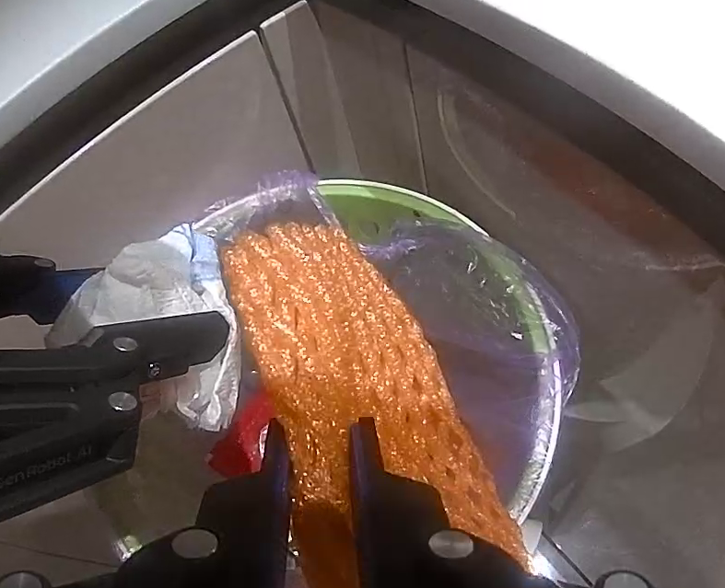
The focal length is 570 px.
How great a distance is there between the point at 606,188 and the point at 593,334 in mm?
101

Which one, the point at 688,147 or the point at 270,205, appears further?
the point at 270,205

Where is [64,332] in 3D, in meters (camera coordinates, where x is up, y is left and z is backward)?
(-0.013, 0.097, -0.166)

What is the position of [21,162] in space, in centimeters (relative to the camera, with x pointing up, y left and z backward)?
(6.8, 17.3, -24.7)

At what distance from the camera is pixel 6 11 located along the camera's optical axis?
0.927 ft

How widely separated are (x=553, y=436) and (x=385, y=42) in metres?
0.215

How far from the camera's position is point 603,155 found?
0.203m

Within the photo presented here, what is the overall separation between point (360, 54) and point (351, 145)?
10.4 centimetres

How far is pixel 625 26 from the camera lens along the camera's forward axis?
166mm

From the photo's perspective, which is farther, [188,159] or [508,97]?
[188,159]

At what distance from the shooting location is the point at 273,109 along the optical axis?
34.2cm

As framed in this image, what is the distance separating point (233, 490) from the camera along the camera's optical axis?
9.3cm

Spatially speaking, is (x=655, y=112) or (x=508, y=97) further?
(x=508, y=97)

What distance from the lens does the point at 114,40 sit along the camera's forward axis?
0.234 metres

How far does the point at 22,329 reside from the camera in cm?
23.5

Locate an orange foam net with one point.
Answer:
(344,352)

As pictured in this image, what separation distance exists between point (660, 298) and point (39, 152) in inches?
12.04

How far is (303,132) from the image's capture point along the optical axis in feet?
1.219
